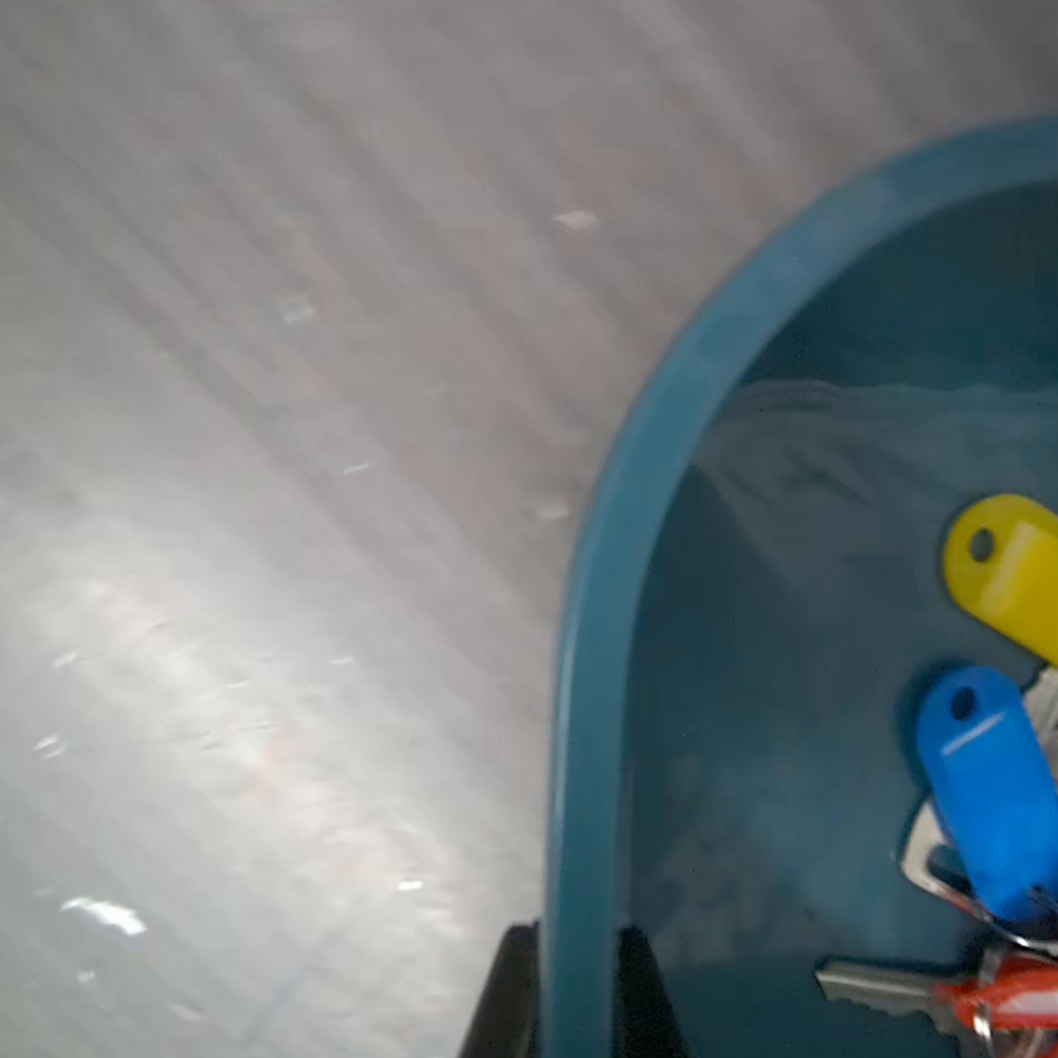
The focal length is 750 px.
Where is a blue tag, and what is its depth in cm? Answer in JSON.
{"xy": [996, 793], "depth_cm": 15.0}
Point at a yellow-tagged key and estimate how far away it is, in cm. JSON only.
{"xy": [1040, 580], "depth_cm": 14.9}
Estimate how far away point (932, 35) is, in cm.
14.4
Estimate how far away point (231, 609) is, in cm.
15.5
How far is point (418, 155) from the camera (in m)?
0.144
